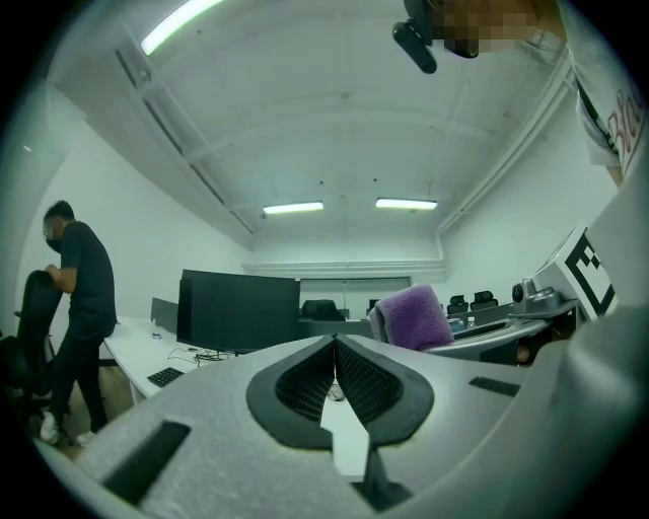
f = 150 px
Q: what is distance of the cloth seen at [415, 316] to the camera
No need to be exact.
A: 0.1m
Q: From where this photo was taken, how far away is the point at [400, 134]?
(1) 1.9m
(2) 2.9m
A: 1
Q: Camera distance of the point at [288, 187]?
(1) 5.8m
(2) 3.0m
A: 2
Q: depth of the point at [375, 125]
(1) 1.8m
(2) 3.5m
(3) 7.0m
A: 1
